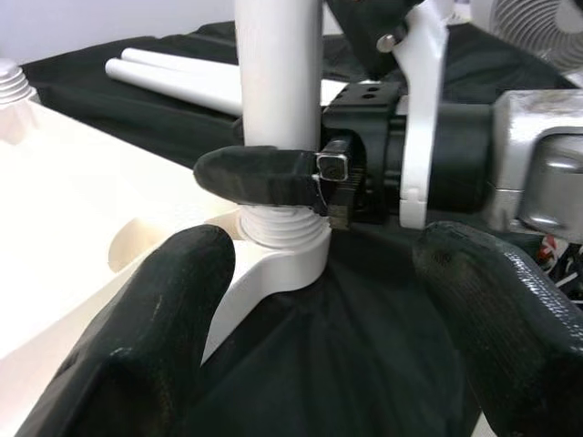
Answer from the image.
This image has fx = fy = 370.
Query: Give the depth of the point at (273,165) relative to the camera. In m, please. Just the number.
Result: 0.147
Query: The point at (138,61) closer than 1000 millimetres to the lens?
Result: yes
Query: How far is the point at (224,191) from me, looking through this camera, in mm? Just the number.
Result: 168
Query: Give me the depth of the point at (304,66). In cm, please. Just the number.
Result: 14.7
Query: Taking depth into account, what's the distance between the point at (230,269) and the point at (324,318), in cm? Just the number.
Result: 11.9
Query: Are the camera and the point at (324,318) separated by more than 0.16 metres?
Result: yes
